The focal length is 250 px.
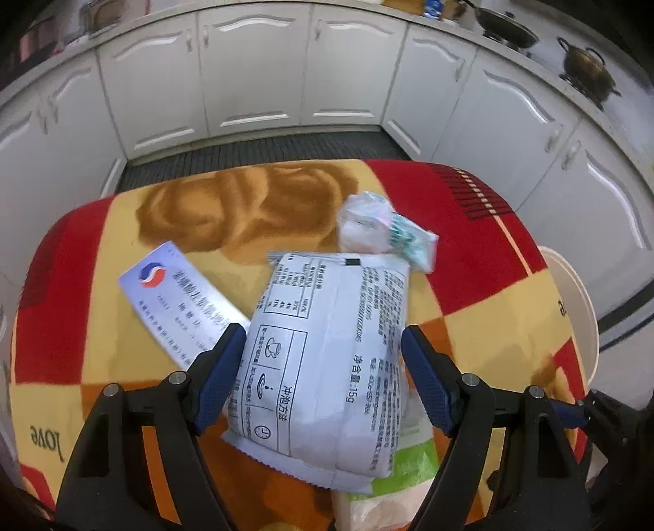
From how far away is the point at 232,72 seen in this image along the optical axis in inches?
30.33

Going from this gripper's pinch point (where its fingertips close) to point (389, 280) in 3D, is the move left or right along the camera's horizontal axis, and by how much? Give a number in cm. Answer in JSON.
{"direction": "right", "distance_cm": 3.5}

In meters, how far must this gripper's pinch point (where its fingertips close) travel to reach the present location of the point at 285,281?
0.034

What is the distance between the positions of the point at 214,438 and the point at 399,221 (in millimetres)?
166

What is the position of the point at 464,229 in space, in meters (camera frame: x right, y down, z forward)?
(0.130, -0.035, 0.205)

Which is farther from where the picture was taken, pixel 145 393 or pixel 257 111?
pixel 257 111

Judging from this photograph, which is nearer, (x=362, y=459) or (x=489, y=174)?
(x=362, y=459)

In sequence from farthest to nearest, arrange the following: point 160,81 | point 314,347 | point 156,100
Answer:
1. point 156,100
2. point 160,81
3. point 314,347

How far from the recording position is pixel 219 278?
15.2 cm

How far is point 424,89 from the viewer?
826mm

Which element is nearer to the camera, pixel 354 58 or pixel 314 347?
pixel 314 347

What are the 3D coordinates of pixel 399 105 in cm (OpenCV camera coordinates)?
(38.0, -80.8, 103.2)

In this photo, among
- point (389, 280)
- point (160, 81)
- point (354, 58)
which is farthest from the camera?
point (354, 58)

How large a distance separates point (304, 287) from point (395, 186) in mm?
153

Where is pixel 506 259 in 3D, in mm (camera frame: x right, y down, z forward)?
(174, -8, 193)

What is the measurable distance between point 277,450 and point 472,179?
330 millimetres

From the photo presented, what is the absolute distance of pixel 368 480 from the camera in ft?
0.251

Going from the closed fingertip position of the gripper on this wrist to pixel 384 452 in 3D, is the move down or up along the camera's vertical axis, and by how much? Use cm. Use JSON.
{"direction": "down", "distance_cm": 3.8}

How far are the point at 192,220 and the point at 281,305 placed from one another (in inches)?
4.55

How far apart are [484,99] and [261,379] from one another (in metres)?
0.973

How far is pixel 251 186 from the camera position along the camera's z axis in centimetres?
19.8

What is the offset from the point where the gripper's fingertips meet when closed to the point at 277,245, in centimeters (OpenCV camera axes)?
(-3.1, -5.0, 3.9)

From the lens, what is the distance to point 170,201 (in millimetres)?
182

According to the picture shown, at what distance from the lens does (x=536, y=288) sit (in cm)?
17.9

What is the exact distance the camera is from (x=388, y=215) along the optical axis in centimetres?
14.9

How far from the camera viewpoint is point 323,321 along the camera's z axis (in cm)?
10.8

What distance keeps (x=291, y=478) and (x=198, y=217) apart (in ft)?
0.618
